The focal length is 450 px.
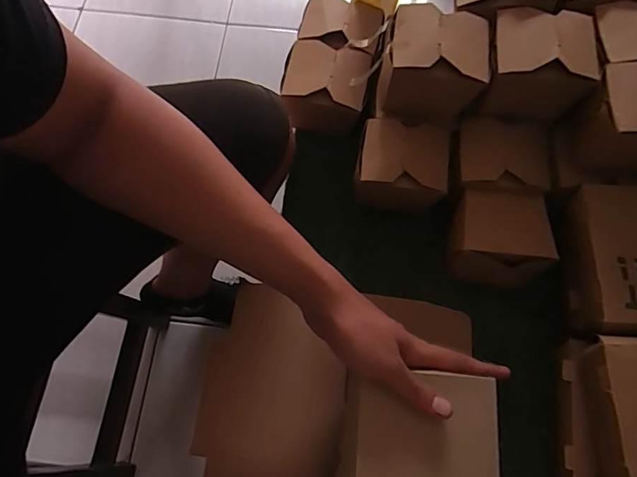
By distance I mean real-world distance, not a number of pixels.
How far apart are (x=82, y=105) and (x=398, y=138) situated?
0.320 meters

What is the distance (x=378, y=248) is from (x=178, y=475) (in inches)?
24.17

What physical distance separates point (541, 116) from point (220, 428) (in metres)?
0.482

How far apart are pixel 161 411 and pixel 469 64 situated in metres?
0.823

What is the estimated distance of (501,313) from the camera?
546 mm

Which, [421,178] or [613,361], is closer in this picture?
[613,361]

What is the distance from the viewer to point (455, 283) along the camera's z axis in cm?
56.5

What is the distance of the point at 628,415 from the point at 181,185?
1.414 feet

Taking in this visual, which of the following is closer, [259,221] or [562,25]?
[259,221]

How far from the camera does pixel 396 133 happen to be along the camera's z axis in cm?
51.4

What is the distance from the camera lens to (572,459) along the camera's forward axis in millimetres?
442

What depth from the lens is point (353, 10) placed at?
1.878ft

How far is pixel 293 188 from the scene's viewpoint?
0.578 metres

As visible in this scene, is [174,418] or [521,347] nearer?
[521,347]

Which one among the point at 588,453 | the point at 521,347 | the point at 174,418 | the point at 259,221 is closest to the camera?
the point at 259,221

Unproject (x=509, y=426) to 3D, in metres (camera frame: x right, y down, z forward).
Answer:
(0.212, 0.209, 0.515)

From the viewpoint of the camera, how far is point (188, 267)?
2.617 ft

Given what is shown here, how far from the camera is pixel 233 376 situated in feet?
1.666

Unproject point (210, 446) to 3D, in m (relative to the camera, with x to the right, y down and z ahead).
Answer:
(-0.113, 0.217, 0.471)

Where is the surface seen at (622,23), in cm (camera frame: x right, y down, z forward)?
(30.9, -21.9, 47.3)

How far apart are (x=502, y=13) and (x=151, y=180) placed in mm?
392

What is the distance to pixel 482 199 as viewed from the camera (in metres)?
0.527

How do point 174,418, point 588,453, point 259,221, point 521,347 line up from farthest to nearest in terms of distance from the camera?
point 174,418
point 521,347
point 588,453
point 259,221
